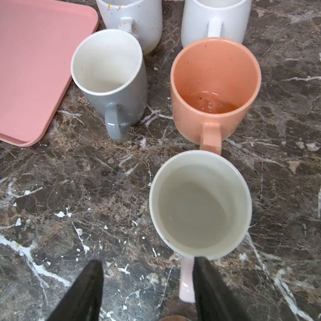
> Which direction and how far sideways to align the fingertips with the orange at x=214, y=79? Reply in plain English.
The off-center distance of the orange at x=214, y=79 from the gripper centerline is 8.9 cm to the right.
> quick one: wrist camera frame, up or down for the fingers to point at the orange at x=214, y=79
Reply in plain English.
For the jaws to point directly at the orange at x=214, y=79, the camera frame direction is up.
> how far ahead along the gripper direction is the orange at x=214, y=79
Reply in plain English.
Looking down the gripper's axis, the fingertips are behind the orange at x=214, y=79 by 21.2 cm.
